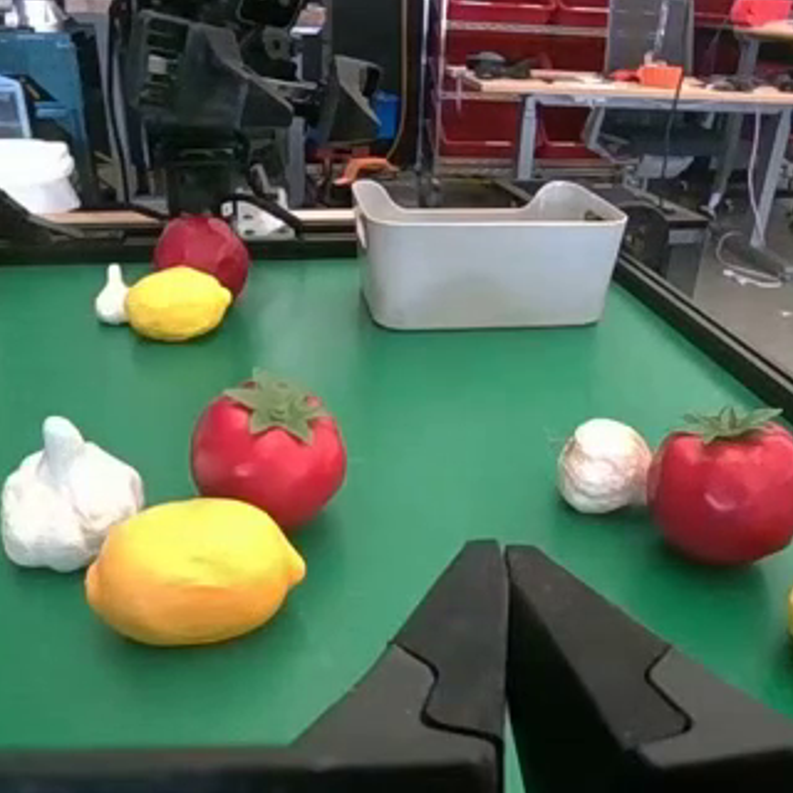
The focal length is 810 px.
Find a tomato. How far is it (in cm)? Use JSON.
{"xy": [727, 477], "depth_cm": 33.3}
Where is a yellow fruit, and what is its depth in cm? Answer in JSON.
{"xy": [197, 568], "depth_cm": 28.8}
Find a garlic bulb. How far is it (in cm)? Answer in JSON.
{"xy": [605, 459], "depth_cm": 37.9}
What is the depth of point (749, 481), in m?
0.331
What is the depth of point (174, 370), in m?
0.518
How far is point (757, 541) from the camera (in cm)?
33.7
